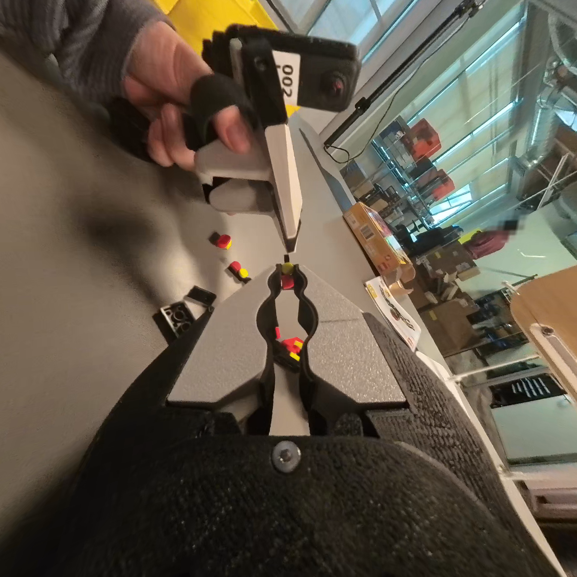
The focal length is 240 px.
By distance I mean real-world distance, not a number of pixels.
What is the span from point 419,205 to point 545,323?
17.631 feet

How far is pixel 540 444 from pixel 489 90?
5.046 m

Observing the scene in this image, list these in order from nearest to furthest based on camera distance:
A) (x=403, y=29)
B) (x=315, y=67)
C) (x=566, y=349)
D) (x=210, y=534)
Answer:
(x=210, y=534), (x=315, y=67), (x=566, y=349), (x=403, y=29)

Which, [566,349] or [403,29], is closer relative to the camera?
[566,349]

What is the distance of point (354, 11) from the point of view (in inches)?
95.17

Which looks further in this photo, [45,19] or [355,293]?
[355,293]

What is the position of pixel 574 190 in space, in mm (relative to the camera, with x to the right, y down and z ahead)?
(5433, -1855, 4604)

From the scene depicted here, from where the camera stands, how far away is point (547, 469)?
2677 millimetres

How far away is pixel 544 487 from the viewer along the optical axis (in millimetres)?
2752

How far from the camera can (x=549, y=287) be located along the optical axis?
35.5 centimetres

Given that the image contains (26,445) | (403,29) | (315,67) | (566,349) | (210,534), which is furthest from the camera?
(403,29)

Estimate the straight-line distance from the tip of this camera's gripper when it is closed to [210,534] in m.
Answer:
0.126

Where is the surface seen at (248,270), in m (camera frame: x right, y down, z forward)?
(-0.036, -0.015, 0.213)

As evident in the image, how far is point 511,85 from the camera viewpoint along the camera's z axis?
12.448 feet

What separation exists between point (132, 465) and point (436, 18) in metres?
4.073

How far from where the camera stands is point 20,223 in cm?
11.3

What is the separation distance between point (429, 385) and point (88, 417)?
0.126 m

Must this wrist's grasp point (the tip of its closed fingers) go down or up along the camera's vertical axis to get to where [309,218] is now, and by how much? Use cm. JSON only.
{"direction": "up", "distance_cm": 9.8}

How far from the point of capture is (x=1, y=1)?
13.1 cm

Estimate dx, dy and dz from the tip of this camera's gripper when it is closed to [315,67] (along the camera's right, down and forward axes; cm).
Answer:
(2.2, -16.4, 4.1)

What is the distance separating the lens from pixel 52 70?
0.556 feet

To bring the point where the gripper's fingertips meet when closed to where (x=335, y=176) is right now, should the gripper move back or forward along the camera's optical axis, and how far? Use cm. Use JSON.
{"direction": "forward", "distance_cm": 53.3}

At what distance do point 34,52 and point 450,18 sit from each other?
0.929 metres

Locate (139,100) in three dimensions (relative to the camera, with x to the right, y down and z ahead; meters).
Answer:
(-0.105, -0.132, 0.170)

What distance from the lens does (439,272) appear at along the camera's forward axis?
263.0 centimetres

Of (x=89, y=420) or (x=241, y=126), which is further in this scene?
(x=241, y=126)

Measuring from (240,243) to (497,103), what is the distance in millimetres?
6046
